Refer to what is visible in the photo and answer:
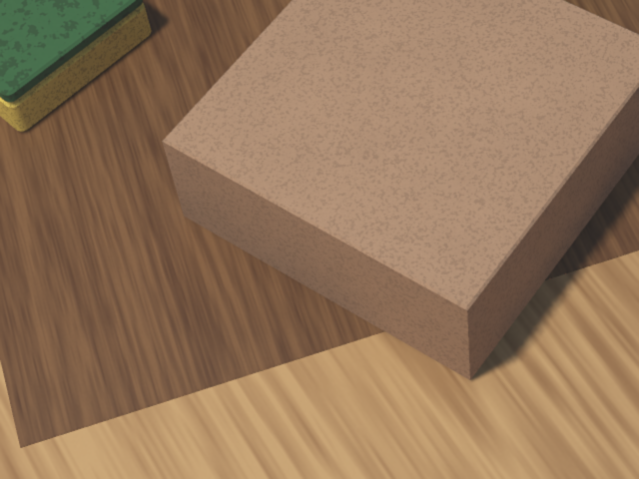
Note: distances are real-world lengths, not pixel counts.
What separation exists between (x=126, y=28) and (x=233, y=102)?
0.279 feet

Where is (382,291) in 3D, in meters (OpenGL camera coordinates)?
(0.020, -0.017, -0.518)

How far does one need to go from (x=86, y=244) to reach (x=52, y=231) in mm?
14

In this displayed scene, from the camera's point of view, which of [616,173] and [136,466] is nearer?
[136,466]

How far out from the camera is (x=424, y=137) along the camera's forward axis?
0.527m

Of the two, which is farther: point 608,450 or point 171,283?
point 171,283

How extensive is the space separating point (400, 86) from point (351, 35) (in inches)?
1.12

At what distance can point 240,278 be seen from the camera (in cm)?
55.8

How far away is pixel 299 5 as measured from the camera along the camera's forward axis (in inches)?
22.18

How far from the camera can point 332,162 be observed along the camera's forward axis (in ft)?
1.722

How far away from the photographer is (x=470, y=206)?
510mm

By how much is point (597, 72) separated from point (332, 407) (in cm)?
14.0

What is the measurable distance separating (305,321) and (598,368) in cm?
9.8

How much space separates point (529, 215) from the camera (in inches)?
19.93

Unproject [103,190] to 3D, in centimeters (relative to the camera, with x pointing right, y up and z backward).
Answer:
(-7.8, 1.8, -58.4)

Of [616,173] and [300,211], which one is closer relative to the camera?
[300,211]

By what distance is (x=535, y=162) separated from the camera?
0.517 metres

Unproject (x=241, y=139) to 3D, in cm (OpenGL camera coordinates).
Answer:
(-2.6, 3.3, -53.3)

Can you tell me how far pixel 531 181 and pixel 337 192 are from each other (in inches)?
2.41

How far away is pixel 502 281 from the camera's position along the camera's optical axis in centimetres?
50.6

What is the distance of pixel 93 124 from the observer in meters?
0.601
